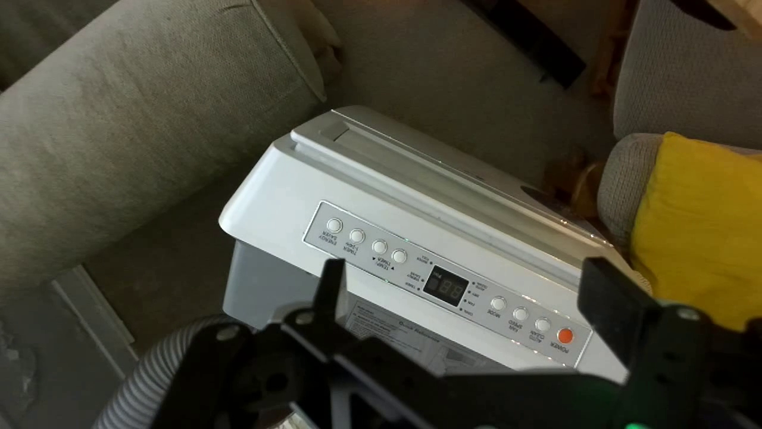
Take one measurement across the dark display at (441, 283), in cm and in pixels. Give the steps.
Real size: about 4.0 cm
Edge pixels: (428, 278), (463, 294)
Size in the image = sqrt((463 - 428)^2 + (294 - 278)^2) = 38 px
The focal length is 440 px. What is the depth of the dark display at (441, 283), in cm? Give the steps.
Depth = focal length * real size / size in the image = 440 * 4.0 / 38 = 46.3 cm
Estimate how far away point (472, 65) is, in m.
1.194
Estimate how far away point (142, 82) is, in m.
0.554
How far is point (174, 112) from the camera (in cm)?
56.5
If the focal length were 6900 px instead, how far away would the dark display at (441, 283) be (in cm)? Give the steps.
Depth = focal length * real size / size in the image = 6900 * 4.0 / 38 = 726.3 cm
